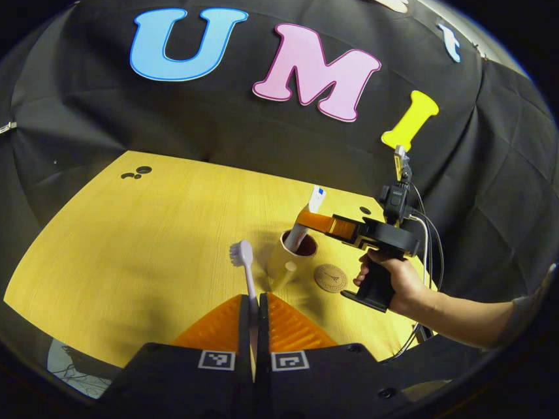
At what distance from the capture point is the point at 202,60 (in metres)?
0.40

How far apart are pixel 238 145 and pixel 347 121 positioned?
1.261 ft

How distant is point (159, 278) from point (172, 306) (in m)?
0.07

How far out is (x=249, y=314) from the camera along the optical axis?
11.0 centimetres

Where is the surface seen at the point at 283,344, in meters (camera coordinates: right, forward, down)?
(0.004, 0.079, 0.072)

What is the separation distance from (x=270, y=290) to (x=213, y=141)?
0.56 meters

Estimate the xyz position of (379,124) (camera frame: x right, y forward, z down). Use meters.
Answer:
(0.371, 0.639, -0.341)

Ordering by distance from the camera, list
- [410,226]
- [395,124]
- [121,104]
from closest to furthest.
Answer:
[121,104] < [395,124] < [410,226]

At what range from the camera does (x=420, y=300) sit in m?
0.22

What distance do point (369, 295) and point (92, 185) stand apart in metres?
0.75

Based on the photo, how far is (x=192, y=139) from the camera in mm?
631

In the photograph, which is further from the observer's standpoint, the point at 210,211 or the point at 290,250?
the point at 210,211

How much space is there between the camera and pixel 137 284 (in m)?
0.30

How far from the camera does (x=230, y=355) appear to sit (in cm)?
6.5

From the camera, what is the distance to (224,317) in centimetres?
10.3

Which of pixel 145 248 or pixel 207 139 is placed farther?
pixel 207 139

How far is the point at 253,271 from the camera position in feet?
1.38

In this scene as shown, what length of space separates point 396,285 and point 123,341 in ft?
1.43

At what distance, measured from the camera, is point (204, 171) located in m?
0.68

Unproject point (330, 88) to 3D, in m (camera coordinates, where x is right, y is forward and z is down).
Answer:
(0.168, 0.531, -0.419)

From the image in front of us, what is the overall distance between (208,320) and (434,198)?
1.12 meters

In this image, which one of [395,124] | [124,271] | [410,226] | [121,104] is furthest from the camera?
[410,226]

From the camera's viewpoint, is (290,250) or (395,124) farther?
(395,124)
